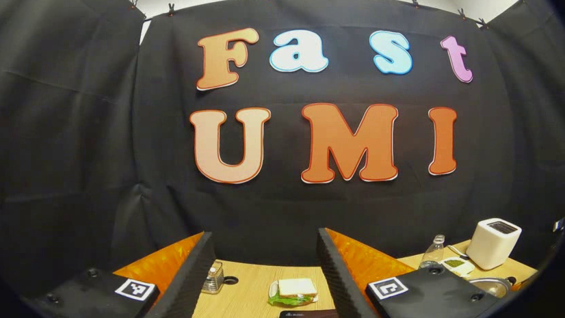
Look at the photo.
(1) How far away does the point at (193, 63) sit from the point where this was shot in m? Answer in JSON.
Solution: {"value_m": 0.813}
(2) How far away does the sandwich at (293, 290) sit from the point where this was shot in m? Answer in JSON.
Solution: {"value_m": 0.524}
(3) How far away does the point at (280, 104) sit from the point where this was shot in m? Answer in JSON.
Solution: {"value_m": 0.764}
